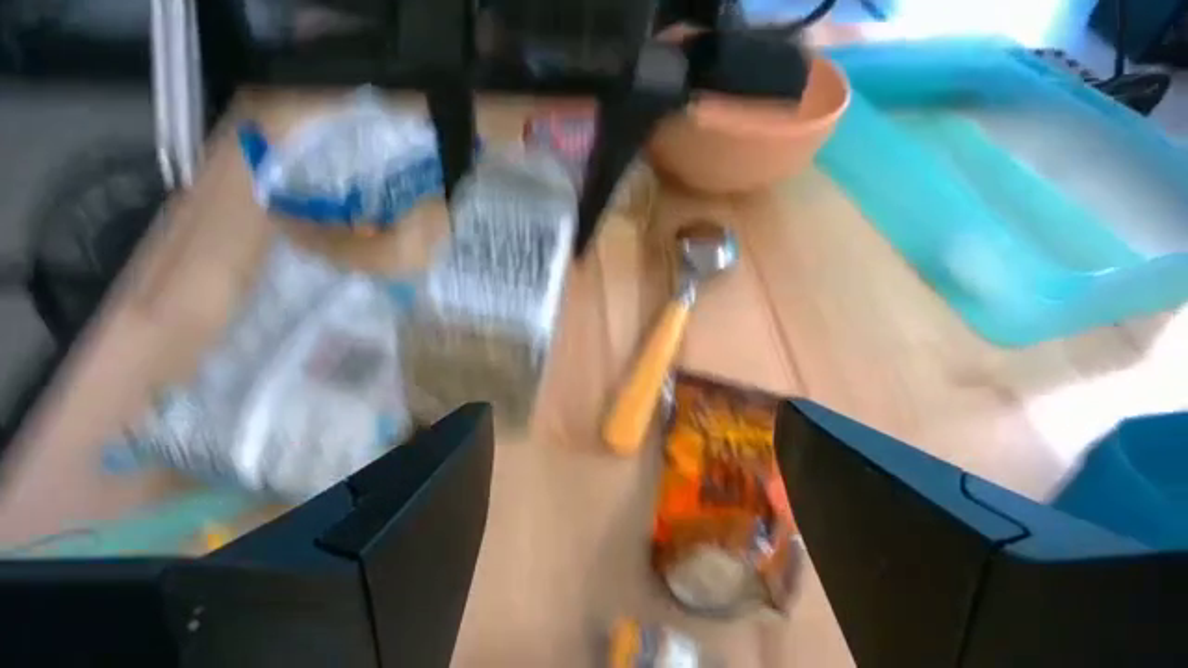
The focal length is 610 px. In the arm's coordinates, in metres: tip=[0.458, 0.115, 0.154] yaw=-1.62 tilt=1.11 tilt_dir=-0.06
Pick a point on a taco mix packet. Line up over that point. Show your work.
Taco mix packet: at (728, 548)
Going straight down, the gripper lands at: (620, 640)
Offset right in the image: about 0.040 m
Offset up in the image: about 0.033 m
Image right, in the arm's axes = (cos(yaw), sin(yaw)) = (cos(-1.62), sin(-1.62)) = (-0.049, -0.999)
Image up, in the arm's axes = (-sin(yaw), cos(yaw)) = (0.999, -0.049)
Move = offset right * image right + offset up * image up = 0.040 * (-0.049, -0.999) + 0.033 * (0.999, -0.049) = (0.031, -0.042) m
Target = tip + move = (0.458, 0.115) + (0.031, -0.042) = (0.489, 0.073) m
Length of the move = sqrt(0.031^2 + (-0.042)^2) = 0.052 m
Lined up already (within 0.02 m)? 0.052 >= 0.02, so no
